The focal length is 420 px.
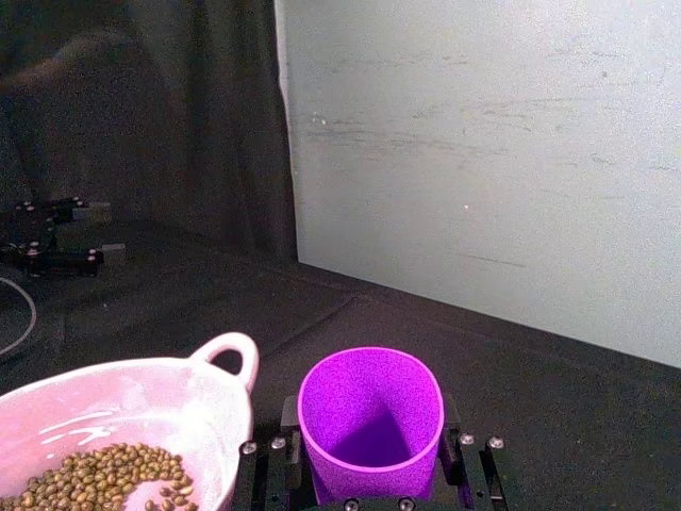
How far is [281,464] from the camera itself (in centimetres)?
13.2

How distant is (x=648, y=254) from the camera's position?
59.0cm

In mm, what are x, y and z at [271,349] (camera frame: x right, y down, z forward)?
(-64, 88, 394)

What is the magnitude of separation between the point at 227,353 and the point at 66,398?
14.5 centimetres

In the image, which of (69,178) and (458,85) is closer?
(458,85)

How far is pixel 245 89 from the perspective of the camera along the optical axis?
0.88m

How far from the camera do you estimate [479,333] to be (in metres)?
0.41

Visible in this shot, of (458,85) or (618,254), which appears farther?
(458,85)

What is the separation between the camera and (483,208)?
71.6 cm

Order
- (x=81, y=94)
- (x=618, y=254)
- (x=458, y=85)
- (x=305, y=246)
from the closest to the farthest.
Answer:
(x=618, y=254)
(x=458, y=85)
(x=81, y=94)
(x=305, y=246)

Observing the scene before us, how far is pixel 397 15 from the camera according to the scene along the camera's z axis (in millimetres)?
714

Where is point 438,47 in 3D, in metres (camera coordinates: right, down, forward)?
(0.163, -0.344, 0.686)

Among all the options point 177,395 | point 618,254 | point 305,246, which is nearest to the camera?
point 177,395

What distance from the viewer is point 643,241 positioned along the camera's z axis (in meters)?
0.59

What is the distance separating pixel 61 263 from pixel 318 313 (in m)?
0.24

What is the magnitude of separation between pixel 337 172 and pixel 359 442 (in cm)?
75.7

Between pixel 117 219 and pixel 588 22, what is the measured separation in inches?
34.14

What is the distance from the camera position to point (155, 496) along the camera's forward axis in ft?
0.76

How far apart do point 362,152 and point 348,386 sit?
717mm

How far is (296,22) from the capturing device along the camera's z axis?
847 millimetres

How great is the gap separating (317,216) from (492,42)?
0.49 metres

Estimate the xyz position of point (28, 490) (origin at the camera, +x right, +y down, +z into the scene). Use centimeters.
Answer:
(-17.2, 12.9, 22.9)

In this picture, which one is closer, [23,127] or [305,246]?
[23,127]
